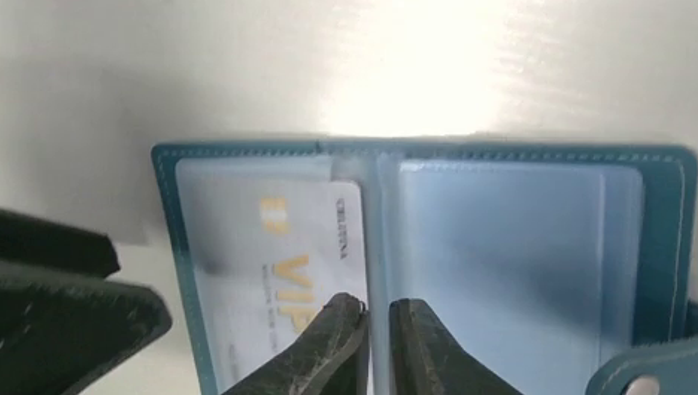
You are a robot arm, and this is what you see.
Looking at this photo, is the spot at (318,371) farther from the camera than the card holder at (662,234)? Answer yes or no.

no

